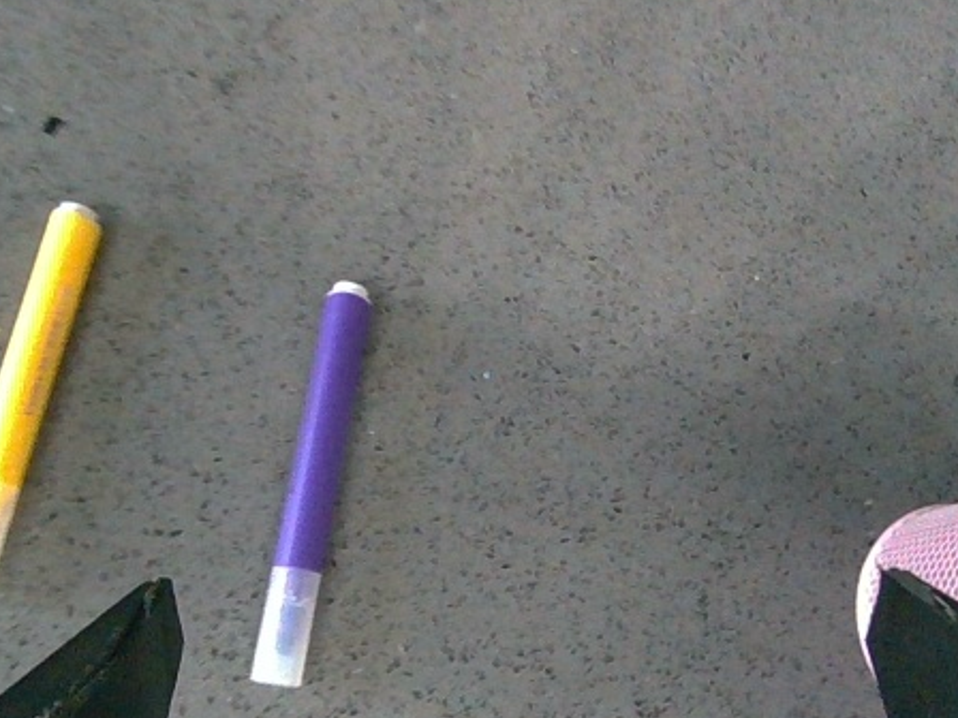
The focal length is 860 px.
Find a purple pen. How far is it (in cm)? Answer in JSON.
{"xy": [317, 469], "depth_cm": 27.4}
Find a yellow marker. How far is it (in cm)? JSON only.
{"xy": [41, 330], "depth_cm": 27.4}
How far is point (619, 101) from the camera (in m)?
0.332
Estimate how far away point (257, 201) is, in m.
0.306
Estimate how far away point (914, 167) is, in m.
0.337
